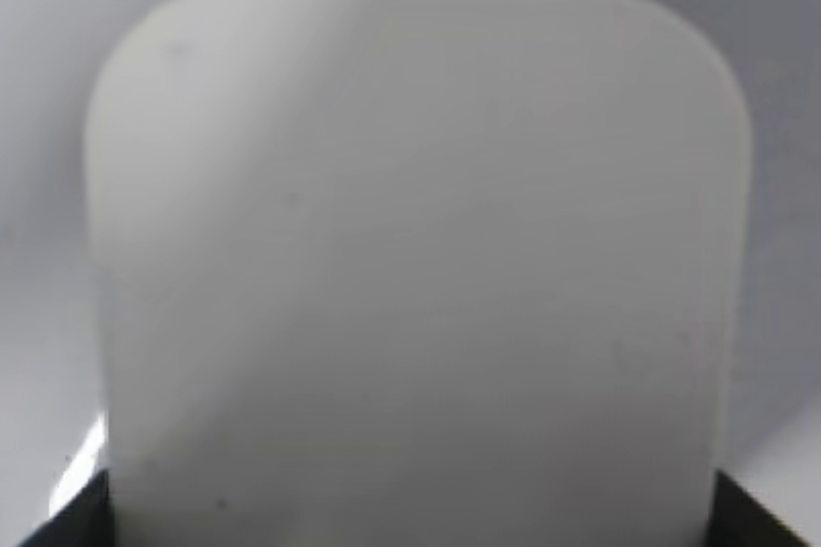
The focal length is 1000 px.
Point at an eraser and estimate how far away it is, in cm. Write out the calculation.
Position in the image: (410, 339)
Opposite edges: (107, 415), (721, 415)
Apparent size = 721 − 107 = 614 px
True size ≈ 6.2 cm
Depth = focal length × true size ÷ apparent size = 1000 × 6.2 ÷ 614 = 10.1 cm
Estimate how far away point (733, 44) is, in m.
0.127
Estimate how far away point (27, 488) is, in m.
0.157
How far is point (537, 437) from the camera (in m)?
0.102
